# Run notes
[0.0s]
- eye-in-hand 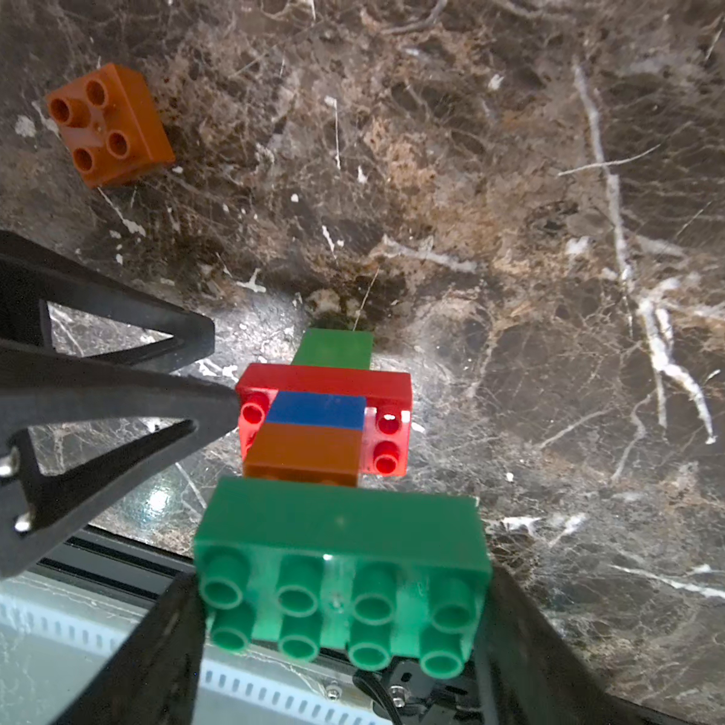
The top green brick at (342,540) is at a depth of 8.8 centimeters.
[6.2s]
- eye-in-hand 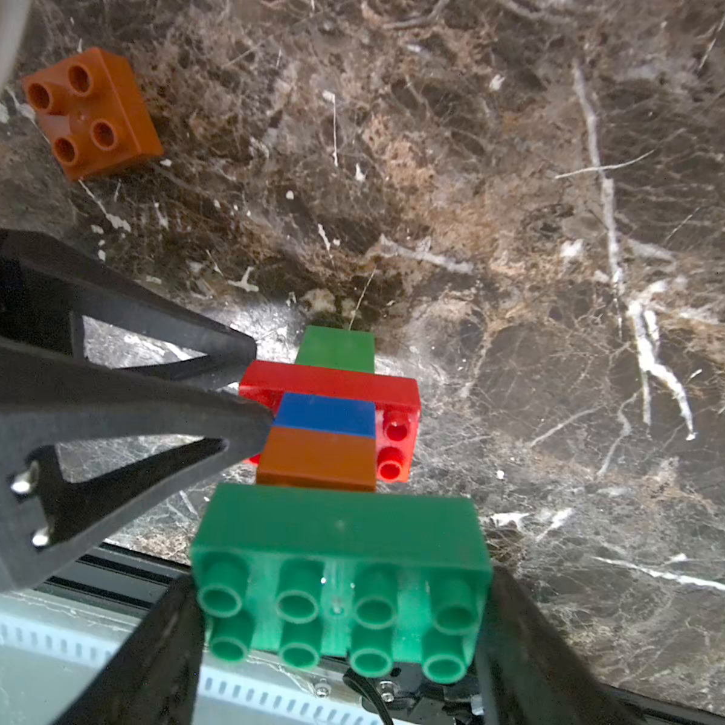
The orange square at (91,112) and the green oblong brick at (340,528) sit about 15.5 centimeters from each other.
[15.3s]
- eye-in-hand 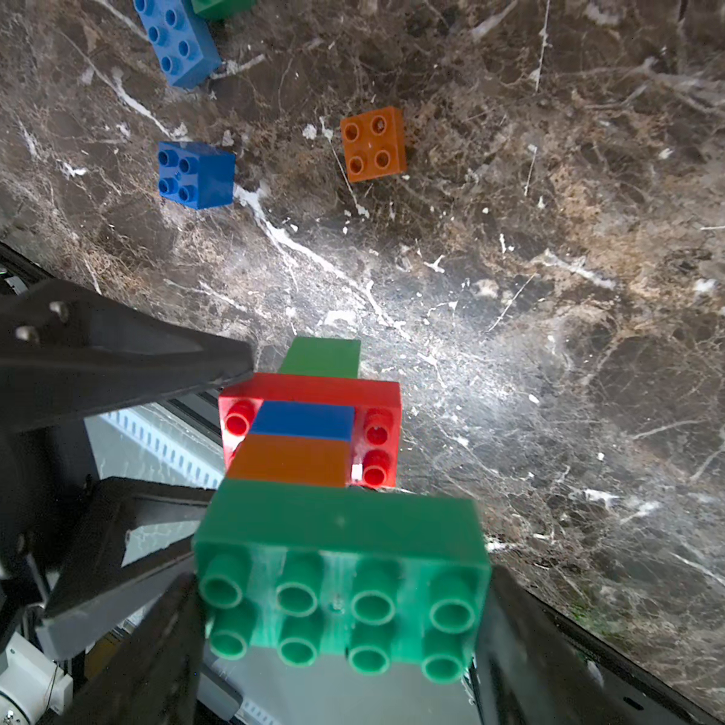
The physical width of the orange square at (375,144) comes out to 3.6 centimeters.
